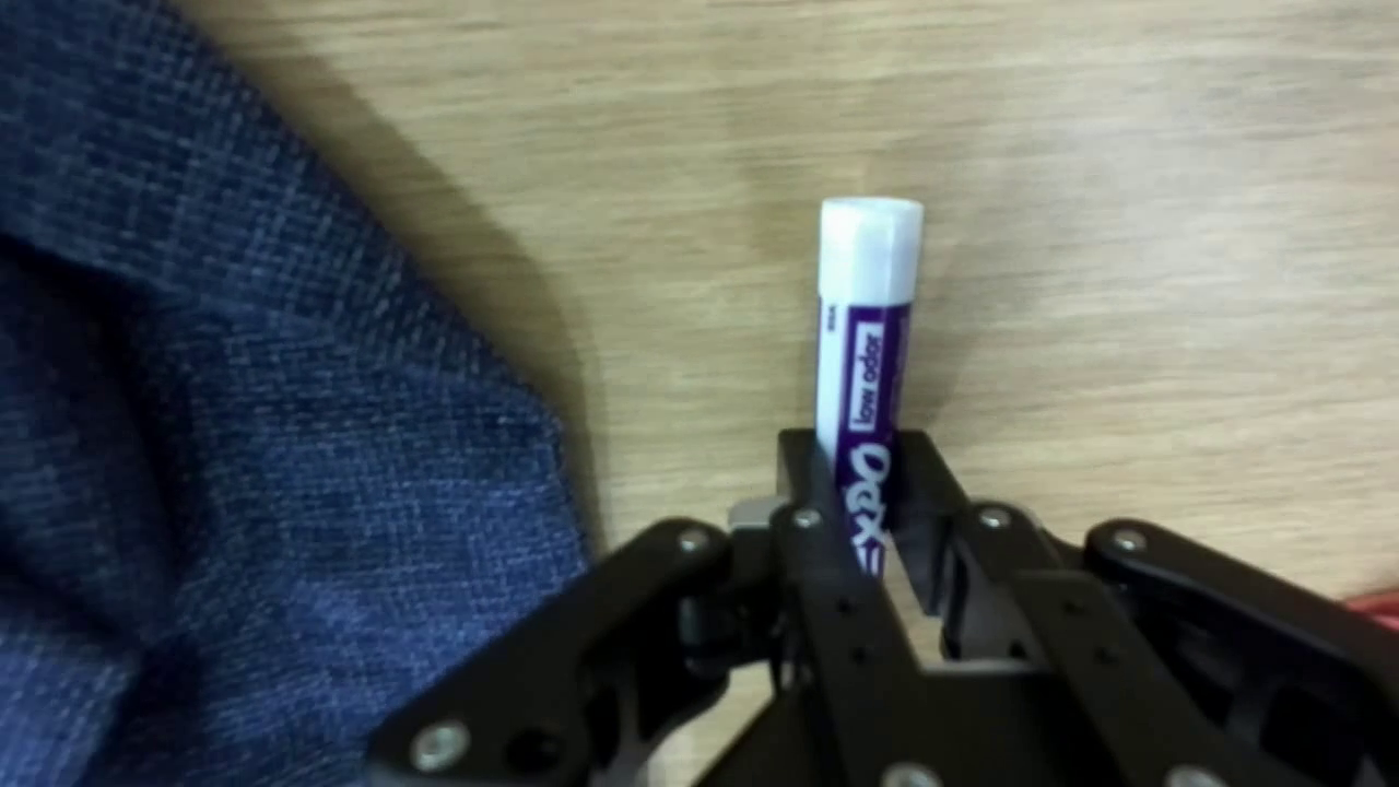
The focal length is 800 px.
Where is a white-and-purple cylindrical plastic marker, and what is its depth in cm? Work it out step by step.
Location: (871, 225)
Edges: (816, 382), (900, 388)
Size in the image = sqrt((900 - 816)^2 + (388 - 382)^2) = 84 px
True size: about 1.6 cm
Depth = focal length * true size / size in the image = 800 * 1.6 / 84 = 15.2 cm
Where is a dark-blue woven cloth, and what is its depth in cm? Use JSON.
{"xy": [289, 523], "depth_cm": 18.6}
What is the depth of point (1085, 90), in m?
0.157
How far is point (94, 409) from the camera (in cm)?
15.7
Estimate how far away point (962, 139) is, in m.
0.160
